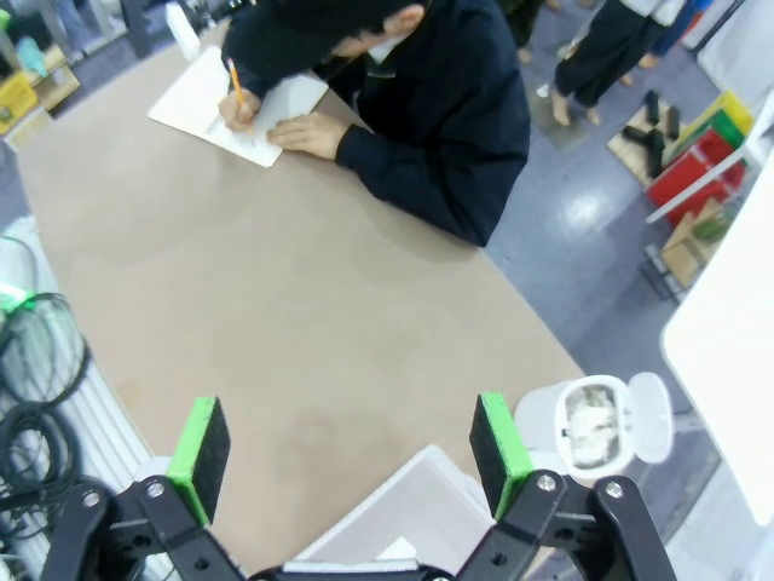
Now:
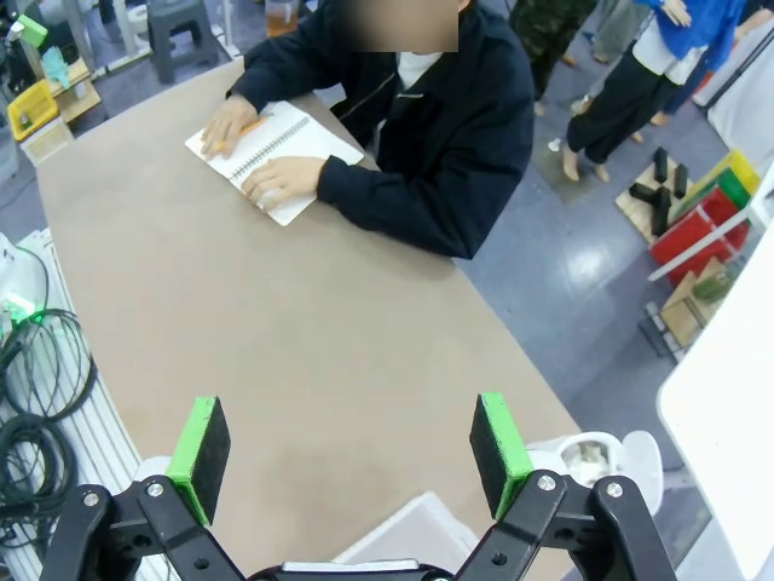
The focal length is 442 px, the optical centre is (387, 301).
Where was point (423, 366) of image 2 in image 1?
[419, 315]
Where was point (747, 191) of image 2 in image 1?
[742, 132]
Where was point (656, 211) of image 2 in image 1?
[650, 153]
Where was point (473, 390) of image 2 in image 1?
[471, 337]
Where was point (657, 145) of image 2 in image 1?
[647, 88]
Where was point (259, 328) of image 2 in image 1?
[249, 289]
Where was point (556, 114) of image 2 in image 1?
[543, 60]
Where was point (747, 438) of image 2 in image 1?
[755, 379]
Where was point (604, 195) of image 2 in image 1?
[596, 139]
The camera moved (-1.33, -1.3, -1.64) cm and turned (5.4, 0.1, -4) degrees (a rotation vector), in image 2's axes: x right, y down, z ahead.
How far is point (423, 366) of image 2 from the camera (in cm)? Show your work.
Same point in image 1: (419, 315)
Lens distortion: small
Corrected for the turn = (419, 315) rotated by (-5.4, -0.1, 4) degrees = (416, 359)
Disparity in x = 416 - 423 = -7 px, too small to triangulate
Estimated depth ≈ 67.4 cm
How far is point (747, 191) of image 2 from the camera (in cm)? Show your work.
Same point in image 1: (742, 132)
Lens distortion: too large to triangulate
Estimated depth ≈ 181.1 cm
